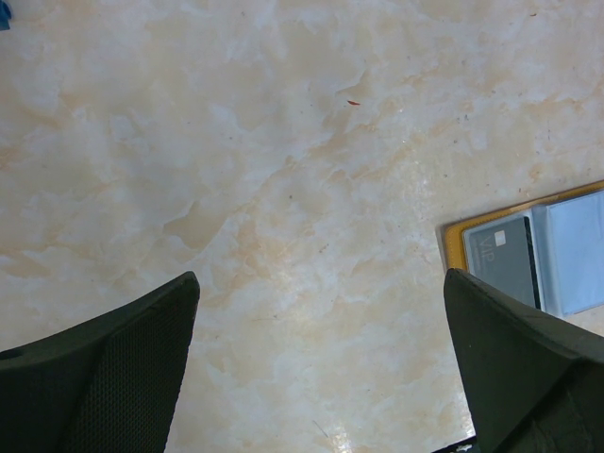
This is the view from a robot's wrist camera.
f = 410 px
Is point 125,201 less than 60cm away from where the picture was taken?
Yes
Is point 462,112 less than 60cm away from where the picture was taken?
Yes
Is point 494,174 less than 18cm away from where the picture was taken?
No
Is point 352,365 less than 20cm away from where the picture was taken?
No
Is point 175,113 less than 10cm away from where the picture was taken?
No
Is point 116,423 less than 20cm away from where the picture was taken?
Yes
